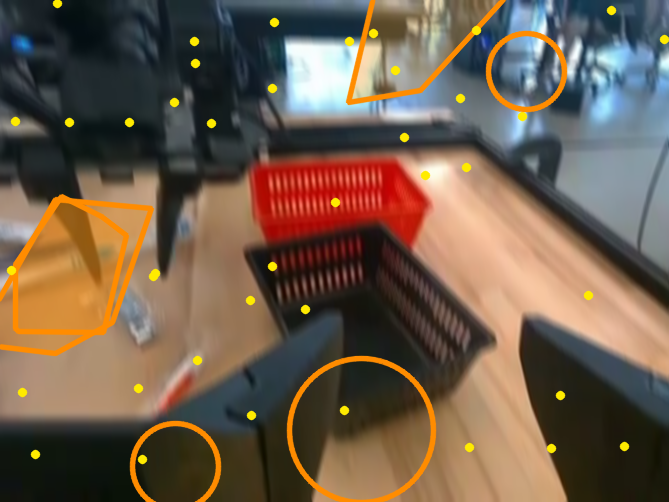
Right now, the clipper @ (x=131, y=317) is 30 centimeters from the gripper tips.
